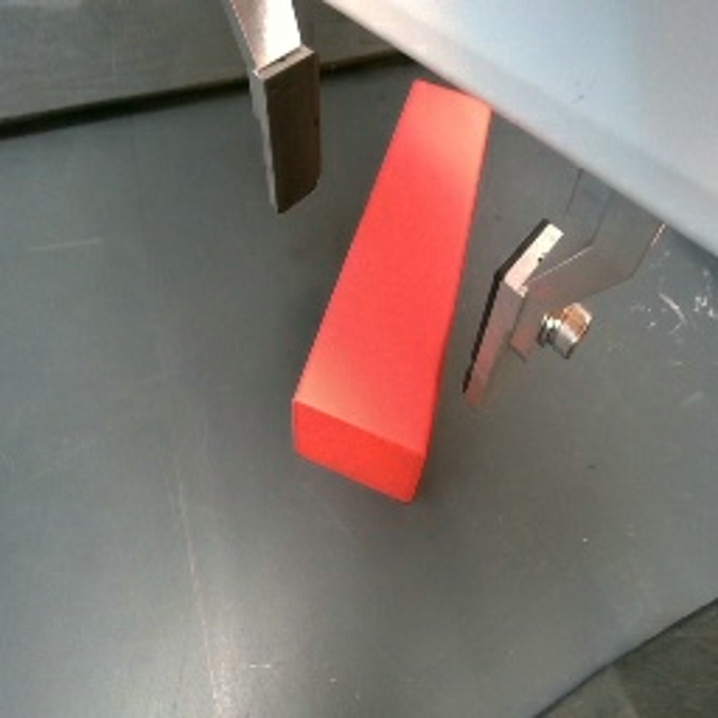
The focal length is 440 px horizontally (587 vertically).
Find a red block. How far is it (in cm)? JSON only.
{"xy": [366, 399], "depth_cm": 12.7}
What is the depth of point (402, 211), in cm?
16.7
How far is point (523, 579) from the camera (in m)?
0.13
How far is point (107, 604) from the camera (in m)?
0.12
